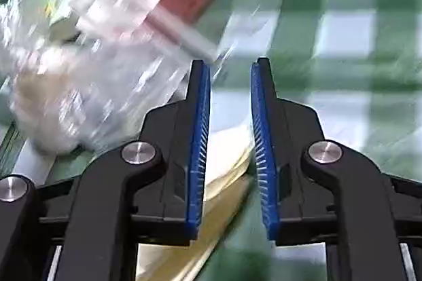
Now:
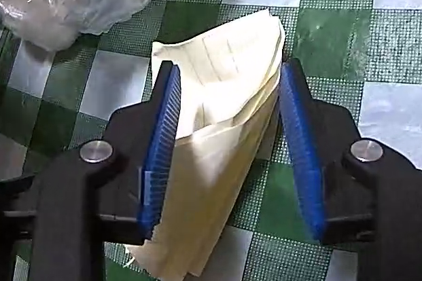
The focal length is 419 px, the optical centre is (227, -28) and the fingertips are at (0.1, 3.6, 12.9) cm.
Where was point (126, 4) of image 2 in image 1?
[125, 132]
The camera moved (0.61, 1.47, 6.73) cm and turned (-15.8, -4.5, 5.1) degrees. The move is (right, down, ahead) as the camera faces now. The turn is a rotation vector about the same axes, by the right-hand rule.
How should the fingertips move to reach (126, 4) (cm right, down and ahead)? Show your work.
Same point in image 1: (125, 132)
Lens distortion: too large to triangulate
Estimated depth ≈ 14.9 cm
Right of the camera = (x − centre x) × depth ÷ focal length = (126 − 227) × 14.9 ÷ 419 = -3.6 cm
Down from the camera = (y − centre y) × depth ÷ focal length = (4 − (-28)) × 14.9 ÷ 419 = 1.1 cm
From the fingertips = (right, down, depth) − fingertips = (-3.6, 1.1, 14.9) − (0.1, 3.6, 12.9) = (-3.7, -2.5, 2.0) cm
Is that point where the fingertips would close? no
